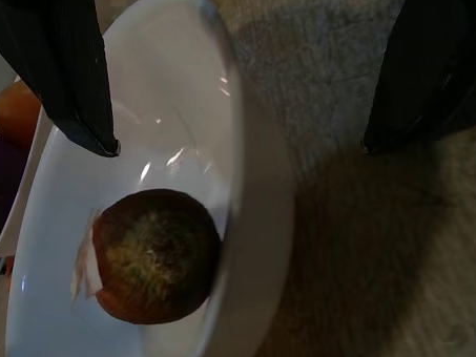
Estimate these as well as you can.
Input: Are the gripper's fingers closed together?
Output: No, they're apart.
Input: Before I do anything, I need to know how wide the round brown fruit at pixel (x=153, y=256) is. (in mm) Return JSON.
Output: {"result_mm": 24}
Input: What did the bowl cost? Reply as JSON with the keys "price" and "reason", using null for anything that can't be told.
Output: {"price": null, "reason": "The photo doesn't show what it cost."}
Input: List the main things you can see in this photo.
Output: Two dark gripper fingers, a white bowl, a round brown item with papery skin, a worn brownish surface, part of something orange at the left edge.
